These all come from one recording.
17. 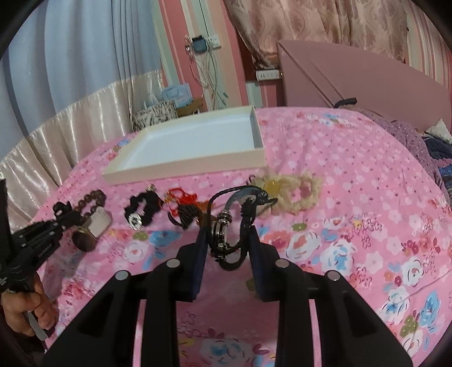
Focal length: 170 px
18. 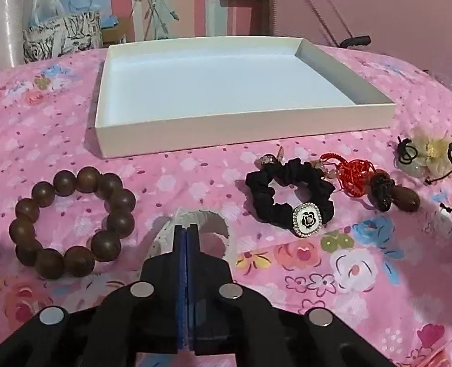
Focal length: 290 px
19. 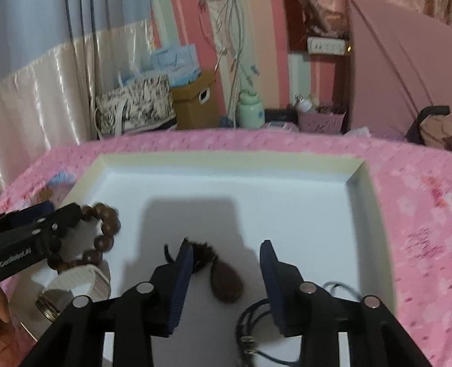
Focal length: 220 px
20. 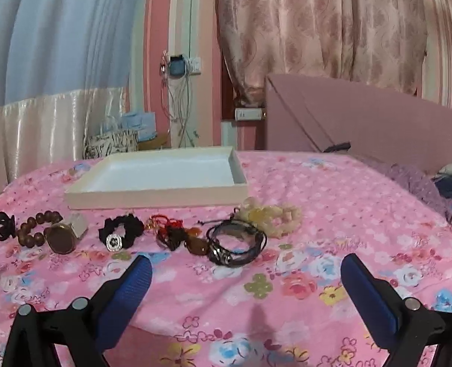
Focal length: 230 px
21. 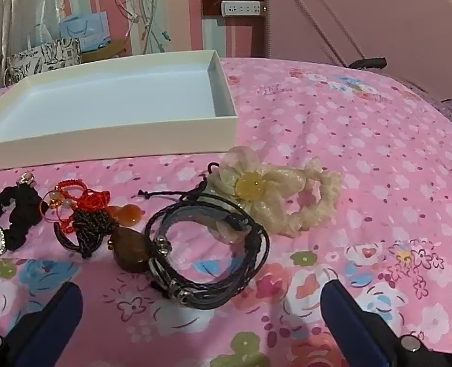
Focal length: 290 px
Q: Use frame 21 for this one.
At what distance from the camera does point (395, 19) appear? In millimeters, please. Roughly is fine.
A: 861 mm
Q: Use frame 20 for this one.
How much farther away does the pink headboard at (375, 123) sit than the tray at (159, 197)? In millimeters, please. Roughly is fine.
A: 762 mm
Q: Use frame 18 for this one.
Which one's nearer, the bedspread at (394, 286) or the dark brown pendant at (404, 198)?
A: the bedspread
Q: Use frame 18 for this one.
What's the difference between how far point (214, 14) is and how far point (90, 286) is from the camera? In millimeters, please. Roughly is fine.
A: 861 mm
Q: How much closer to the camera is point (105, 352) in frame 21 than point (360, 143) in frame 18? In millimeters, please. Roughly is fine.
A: 170 mm
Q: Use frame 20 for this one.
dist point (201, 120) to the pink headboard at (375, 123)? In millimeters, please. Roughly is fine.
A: 1013 mm
